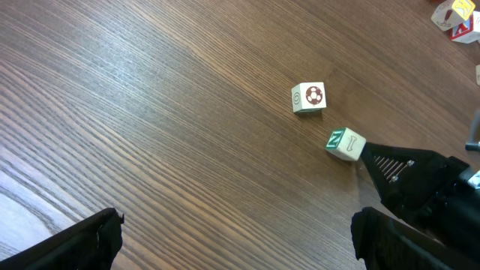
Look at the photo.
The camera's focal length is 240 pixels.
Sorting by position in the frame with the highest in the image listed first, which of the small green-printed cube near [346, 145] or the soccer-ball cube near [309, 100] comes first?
The soccer-ball cube.
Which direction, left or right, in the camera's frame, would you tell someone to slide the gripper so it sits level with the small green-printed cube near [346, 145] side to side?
Right.
